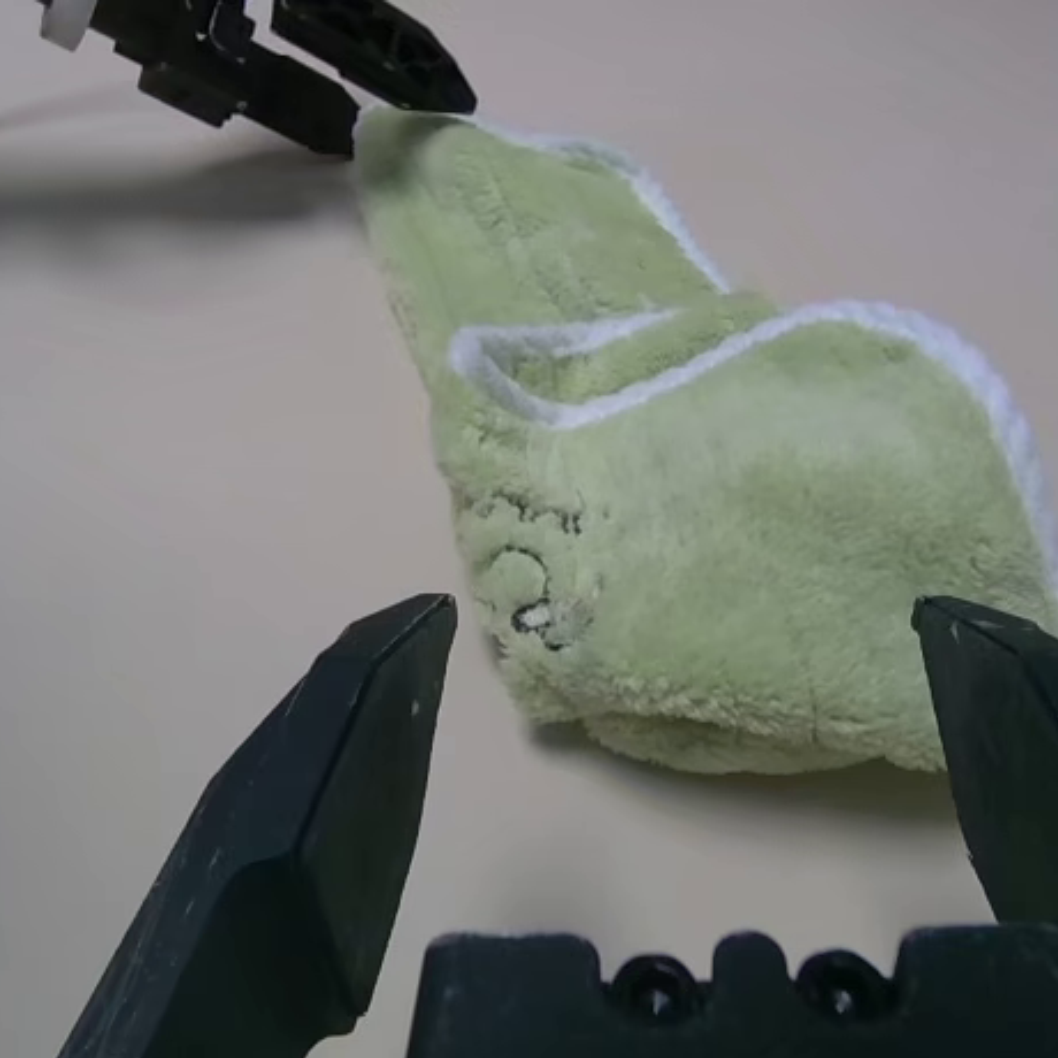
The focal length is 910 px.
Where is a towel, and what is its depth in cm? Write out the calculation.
Position in the image: (711, 484)
Edges: (453, 498), (972, 347)
Span in pixels = √((972 - 453)² + (498 - 347)²) = 541 px
True span ≈ 12.4 cm
Distance = focal length × true span / span in pixels = 910 × 12.4 / 541 = 20.9 cm
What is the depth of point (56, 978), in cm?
15.0
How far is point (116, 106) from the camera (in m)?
0.377
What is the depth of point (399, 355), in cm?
28.4
